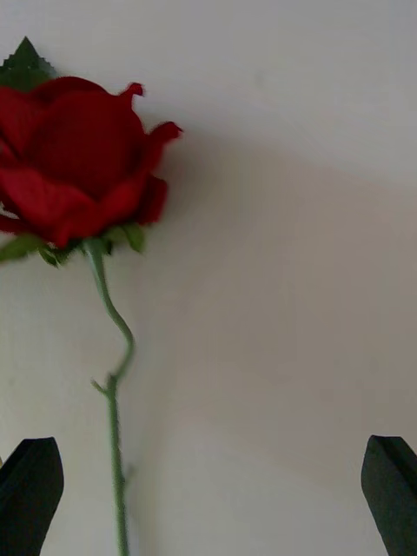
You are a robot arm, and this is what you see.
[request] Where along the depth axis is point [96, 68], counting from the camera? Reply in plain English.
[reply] In camera coordinates, point [96, 68] has a depth of 183 mm.
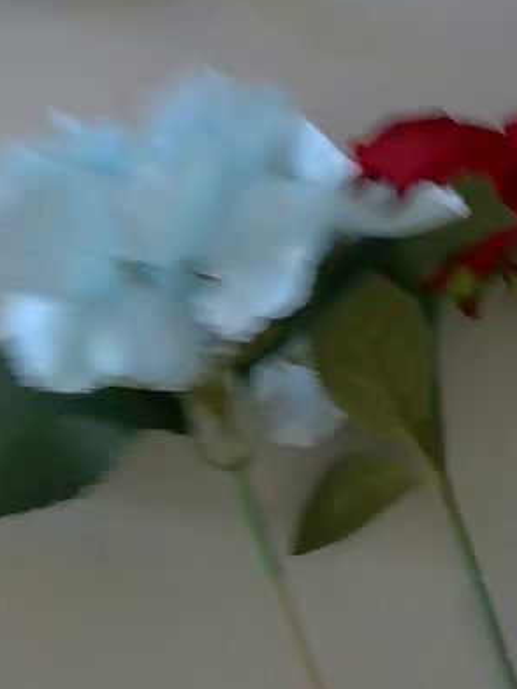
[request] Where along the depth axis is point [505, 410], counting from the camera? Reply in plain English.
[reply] In camera coordinates, point [505, 410] has a depth of 307 mm.
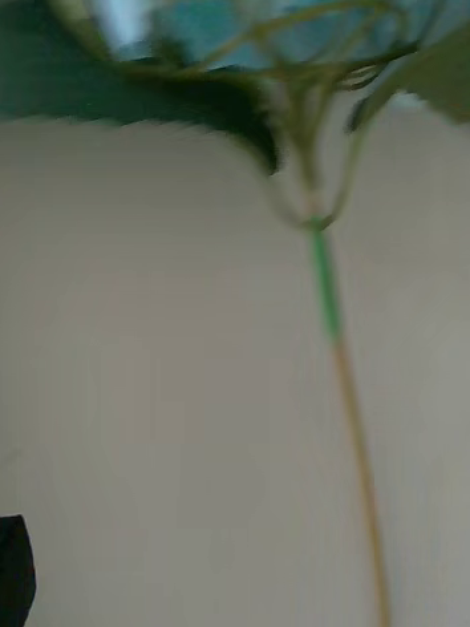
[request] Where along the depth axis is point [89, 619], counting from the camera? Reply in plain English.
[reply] In camera coordinates, point [89, 619] has a depth of 166 mm.
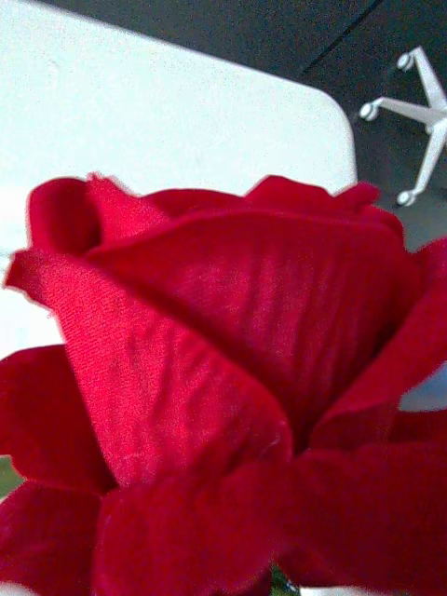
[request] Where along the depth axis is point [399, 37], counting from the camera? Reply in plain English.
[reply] In camera coordinates, point [399, 37] has a depth of 1723 mm.
